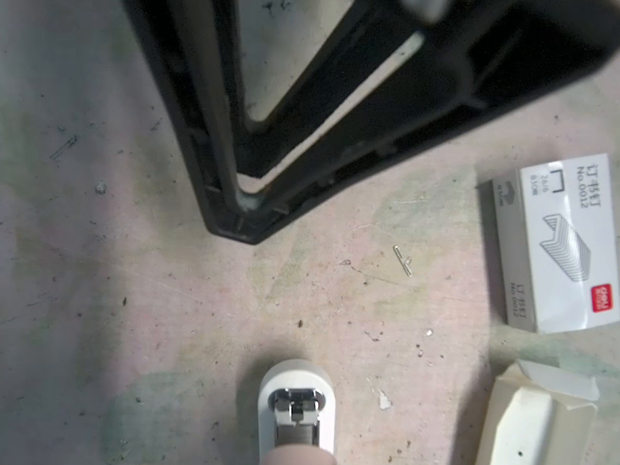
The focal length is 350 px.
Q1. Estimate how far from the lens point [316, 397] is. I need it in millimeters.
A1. From where the picture was taken, point [316, 397] is about 116 millimeters away.

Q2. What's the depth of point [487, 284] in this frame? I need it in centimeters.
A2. From the viewpoint of this photo, point [487, 284] is 14.1 centimeters away.

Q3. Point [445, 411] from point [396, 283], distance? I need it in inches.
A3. In the real scene, point [445, 411] and point [396, 283] are separated by 2.1 inches, point to point.

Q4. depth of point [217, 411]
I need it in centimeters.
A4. The distance between the lens and point [217, 411] is 13.3 centimeters.

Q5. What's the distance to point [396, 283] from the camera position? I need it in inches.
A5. Looking through the camera, point [396, 283] is about 5.5 inches away.

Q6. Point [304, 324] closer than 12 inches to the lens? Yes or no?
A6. yes

